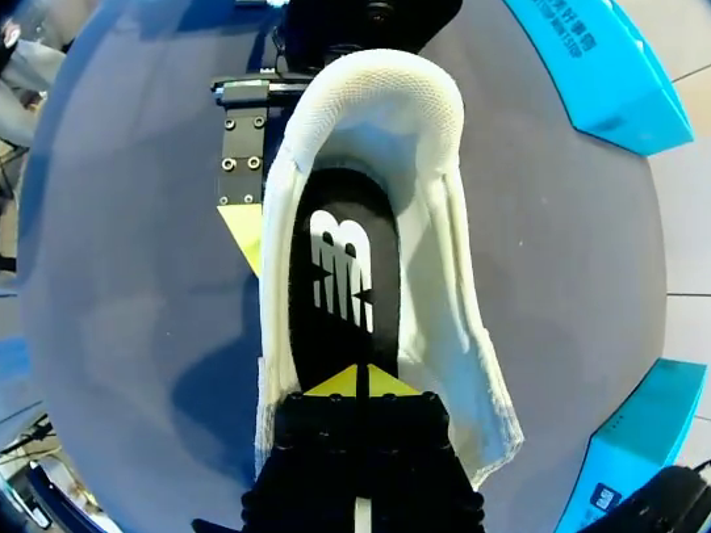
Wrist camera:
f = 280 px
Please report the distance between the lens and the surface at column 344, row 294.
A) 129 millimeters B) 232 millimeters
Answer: A
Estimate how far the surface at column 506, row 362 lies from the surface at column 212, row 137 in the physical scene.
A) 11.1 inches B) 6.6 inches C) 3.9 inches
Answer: A
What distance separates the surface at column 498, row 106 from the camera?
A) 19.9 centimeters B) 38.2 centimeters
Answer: A
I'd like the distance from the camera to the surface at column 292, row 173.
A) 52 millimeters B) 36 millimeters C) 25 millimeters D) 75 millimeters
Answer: D
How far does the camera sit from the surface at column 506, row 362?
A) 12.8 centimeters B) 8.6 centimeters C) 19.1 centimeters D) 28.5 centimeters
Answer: C
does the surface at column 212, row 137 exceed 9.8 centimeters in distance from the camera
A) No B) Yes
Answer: B
